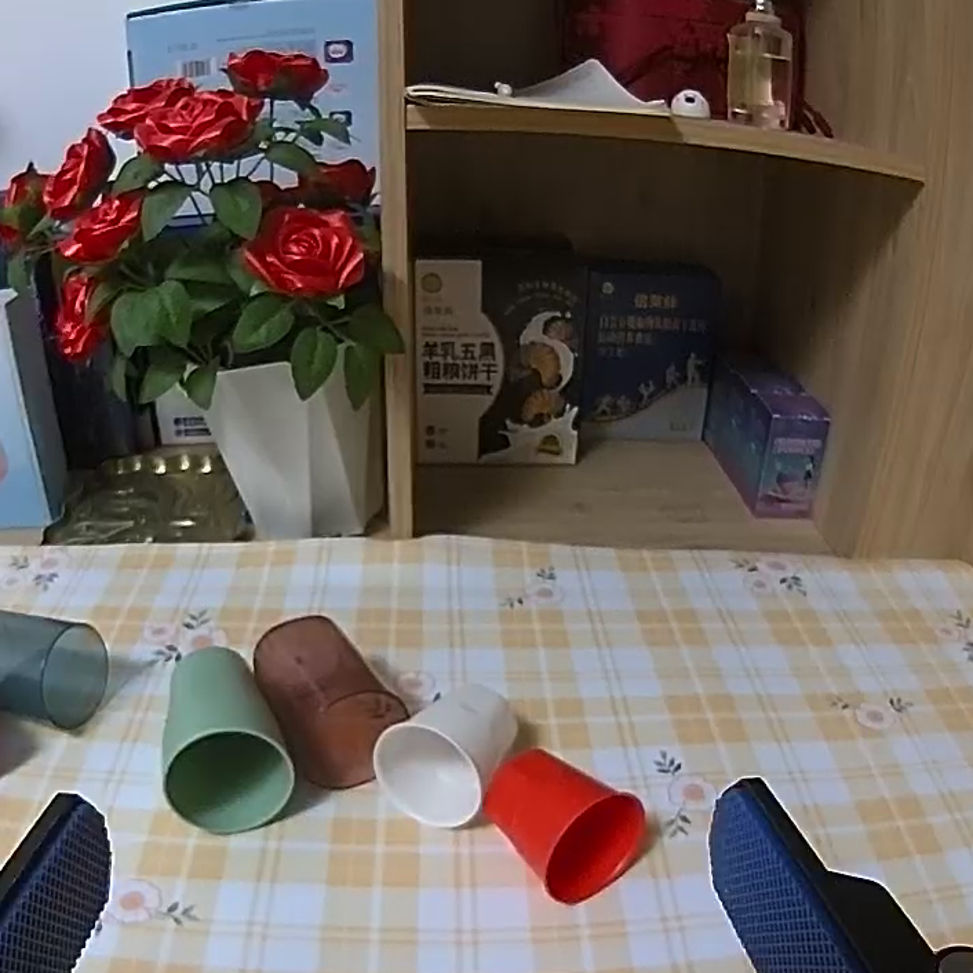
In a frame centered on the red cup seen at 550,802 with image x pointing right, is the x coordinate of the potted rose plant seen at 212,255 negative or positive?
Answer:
negative
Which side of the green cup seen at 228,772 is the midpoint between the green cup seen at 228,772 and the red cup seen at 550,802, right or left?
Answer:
right
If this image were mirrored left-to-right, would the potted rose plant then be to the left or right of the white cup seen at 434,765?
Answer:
right
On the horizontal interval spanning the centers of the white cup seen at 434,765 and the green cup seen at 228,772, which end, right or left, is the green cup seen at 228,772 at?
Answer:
left
